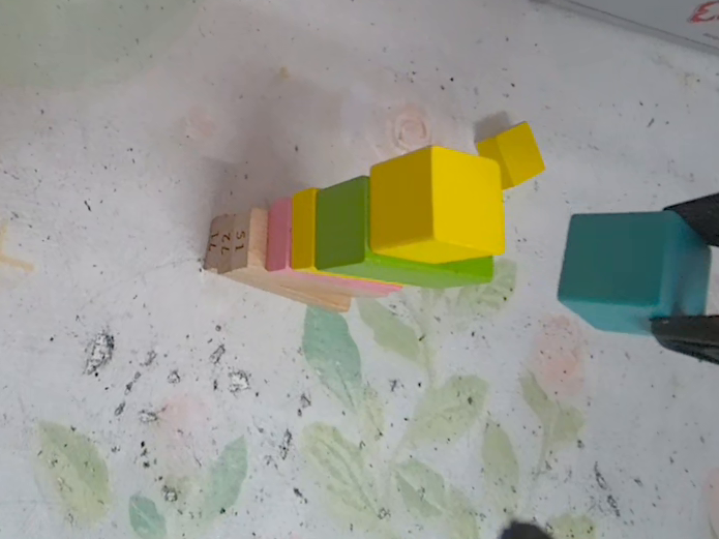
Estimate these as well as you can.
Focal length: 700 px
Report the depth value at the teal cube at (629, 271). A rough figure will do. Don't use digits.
twenty-five centimetres
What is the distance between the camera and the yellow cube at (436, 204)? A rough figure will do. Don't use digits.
twenty-three centimetres
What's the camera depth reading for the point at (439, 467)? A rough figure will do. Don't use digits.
forty centimetres
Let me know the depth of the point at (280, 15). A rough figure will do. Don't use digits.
thirty-seven centimetres
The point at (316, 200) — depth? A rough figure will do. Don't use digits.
twenty-eight centimetres
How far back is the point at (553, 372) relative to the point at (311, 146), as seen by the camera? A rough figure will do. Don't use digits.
nine centimetres
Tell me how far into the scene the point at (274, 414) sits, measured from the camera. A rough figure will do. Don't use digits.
thirty-four centimetres
